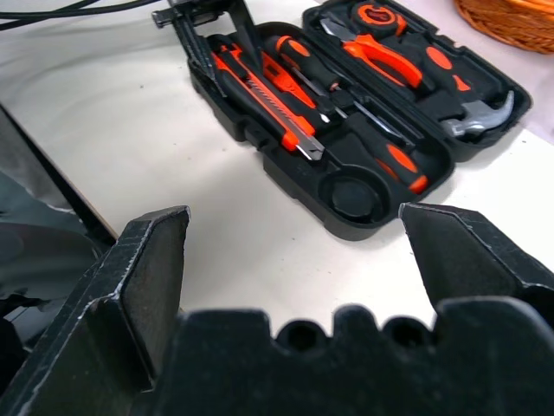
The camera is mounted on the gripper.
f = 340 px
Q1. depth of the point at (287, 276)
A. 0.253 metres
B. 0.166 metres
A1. A

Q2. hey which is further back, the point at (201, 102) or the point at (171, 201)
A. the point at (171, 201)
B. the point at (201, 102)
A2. B

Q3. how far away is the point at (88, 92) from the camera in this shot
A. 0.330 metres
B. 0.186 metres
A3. A

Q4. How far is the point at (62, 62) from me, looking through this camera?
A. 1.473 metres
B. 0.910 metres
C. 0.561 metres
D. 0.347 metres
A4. D

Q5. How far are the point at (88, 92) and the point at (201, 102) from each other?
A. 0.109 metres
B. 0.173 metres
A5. A

